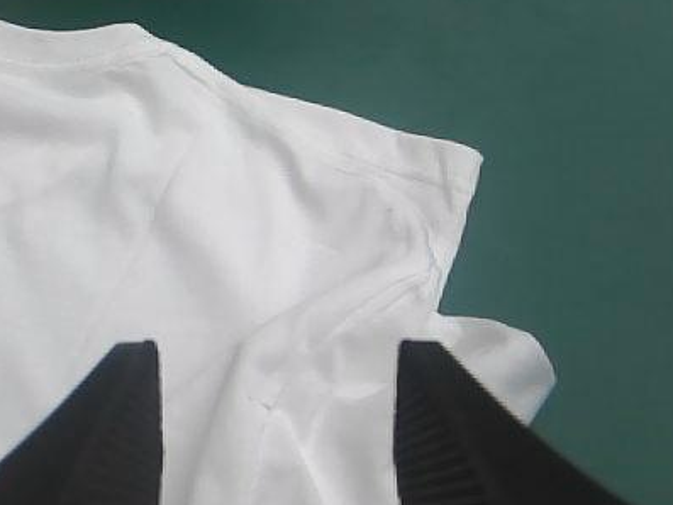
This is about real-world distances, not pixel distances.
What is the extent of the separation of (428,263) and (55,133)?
0.190 meters

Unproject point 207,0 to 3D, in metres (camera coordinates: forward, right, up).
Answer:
(0.441, -0.069, 0.136)

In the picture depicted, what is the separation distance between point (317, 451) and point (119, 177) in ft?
0.511

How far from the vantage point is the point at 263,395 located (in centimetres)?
34.6

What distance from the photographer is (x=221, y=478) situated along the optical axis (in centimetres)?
32.6

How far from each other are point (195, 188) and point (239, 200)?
0.071 ft

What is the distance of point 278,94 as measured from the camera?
1.371 ft

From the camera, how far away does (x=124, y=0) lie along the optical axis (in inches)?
17.22

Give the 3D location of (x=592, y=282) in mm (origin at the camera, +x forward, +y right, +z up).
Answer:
(386, 112, -12)

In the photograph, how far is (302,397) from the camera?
1.146 feet

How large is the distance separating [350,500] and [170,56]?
0.232m

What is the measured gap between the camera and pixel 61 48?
1.376ft

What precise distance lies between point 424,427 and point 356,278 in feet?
0.891

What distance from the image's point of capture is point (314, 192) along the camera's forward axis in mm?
394

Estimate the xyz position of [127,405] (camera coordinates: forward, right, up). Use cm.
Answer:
(9.9, -2.5, -1.8)

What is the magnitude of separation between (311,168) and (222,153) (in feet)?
0.142

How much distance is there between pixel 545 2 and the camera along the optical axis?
1.487 feet

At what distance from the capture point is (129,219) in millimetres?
379
